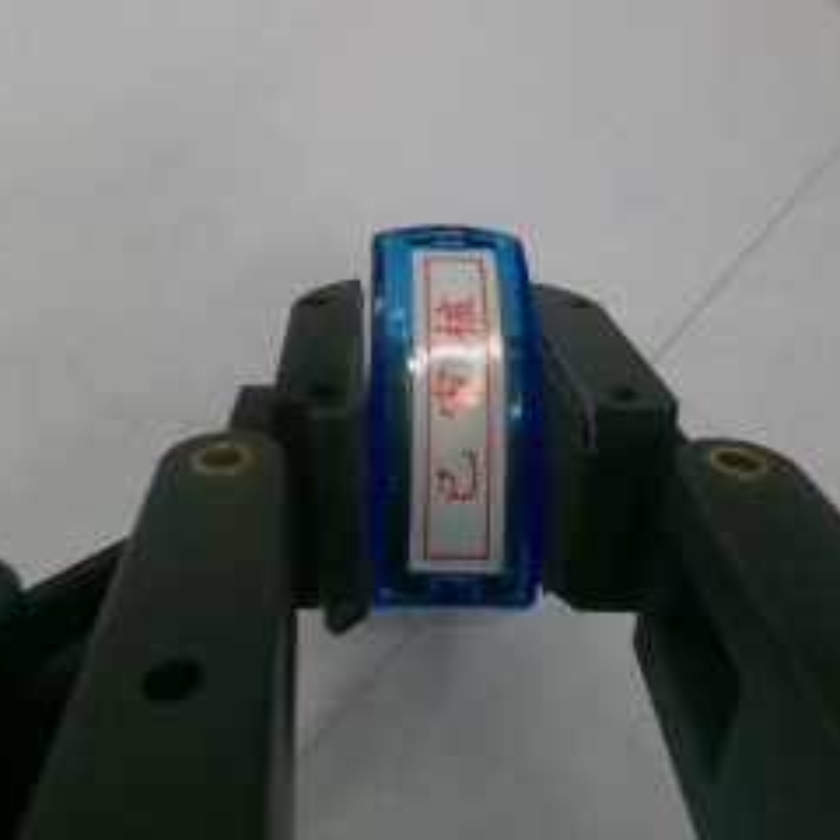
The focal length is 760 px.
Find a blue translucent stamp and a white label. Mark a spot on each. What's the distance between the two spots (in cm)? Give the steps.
Blue translucent stamp: at (453, 358), depth ≈ 10.0 cm
White label: at (456, 407), depth ≈ 10.0 cm
Difference in the image plane ≈ 0.6 cm
Depth difference = 10.0 - 10.0 = 0.0 cm
Distance = sqrt(difference in the image plane^2 + depth difference^2) = sqrt(0.6^2 + 0.0^2) = 0.6 cm
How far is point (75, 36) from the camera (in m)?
0.178
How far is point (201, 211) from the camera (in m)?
0.165
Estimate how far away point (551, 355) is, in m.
0.100
